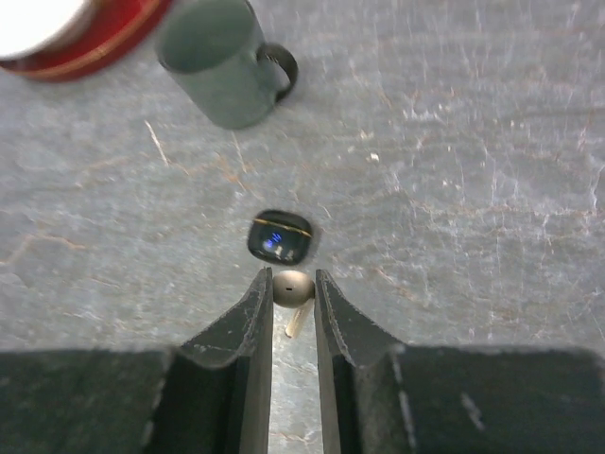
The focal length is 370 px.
Estimate the camera's range to the surface at (277, 286). Use centimetres. -> The surface at (277, 286) lies at roughly 14.7cm from the camera.
Estimate the distance between the camera and the surface at (287, 247). Use centimetres. -> In camera coordinates, the surface at (287, 247) has a depth of 29.9cm.
Now find how far the surface at (274, 397) is from the surface at (174, 315). Use centimetres. -> Taking depth into account, the surface at (174, 315) and the surface at (274, 397) are 11.4cm apart.
farther from camera: the surface at (174, 315) than the surface at (56, 115)? Answer yes or no. -> no
